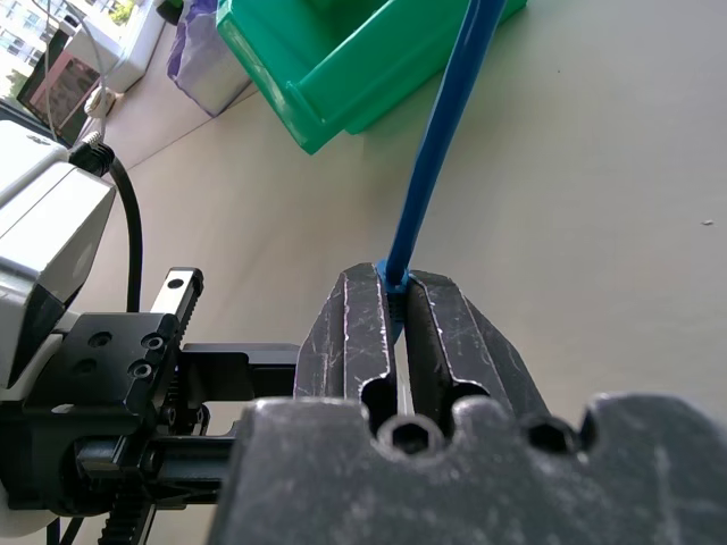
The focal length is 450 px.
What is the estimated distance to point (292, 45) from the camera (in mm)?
234

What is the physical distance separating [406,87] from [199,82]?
0.696ft

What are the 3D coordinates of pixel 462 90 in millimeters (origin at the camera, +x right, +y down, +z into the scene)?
(17, -29, 72)

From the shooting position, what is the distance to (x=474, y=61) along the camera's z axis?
0.229ft

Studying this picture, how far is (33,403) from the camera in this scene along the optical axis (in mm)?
101

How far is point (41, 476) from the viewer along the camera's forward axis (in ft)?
0.350

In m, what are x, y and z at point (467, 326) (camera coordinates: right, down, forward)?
(0.018, 0.009, 0.073)

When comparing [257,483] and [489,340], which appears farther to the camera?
[489,340]

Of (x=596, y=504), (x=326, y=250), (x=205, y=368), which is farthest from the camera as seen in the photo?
(x=326, y=250)

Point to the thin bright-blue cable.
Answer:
(437, 159)

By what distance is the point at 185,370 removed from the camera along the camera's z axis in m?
0.140

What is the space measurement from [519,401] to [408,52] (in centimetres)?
17.9

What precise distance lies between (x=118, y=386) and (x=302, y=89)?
0.488 ft

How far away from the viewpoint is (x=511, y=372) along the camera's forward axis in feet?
0.215

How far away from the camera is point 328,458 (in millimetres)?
44

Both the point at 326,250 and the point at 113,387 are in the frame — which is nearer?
the point at 113,387

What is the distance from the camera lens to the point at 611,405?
48 mm

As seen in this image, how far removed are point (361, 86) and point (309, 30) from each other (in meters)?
0.092
